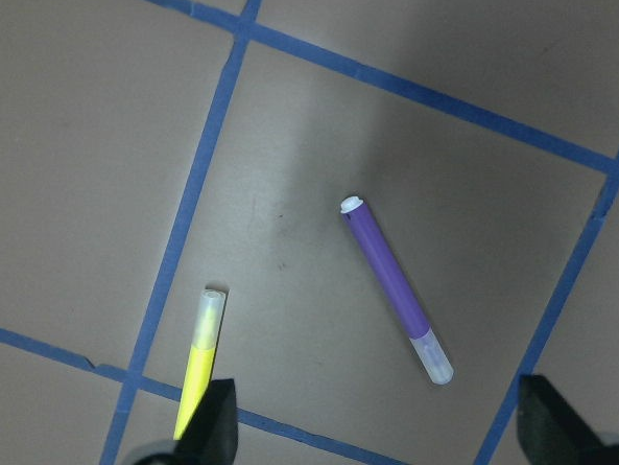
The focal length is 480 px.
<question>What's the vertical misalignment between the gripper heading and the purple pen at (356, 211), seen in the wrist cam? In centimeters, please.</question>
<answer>You need 4.5 cm up.</answer>
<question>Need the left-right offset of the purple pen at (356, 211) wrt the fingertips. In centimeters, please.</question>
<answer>0.2 cm to the left.</answer>
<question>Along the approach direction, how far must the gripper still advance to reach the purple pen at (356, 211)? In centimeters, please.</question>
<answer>13.4 cm ahead.</answer>
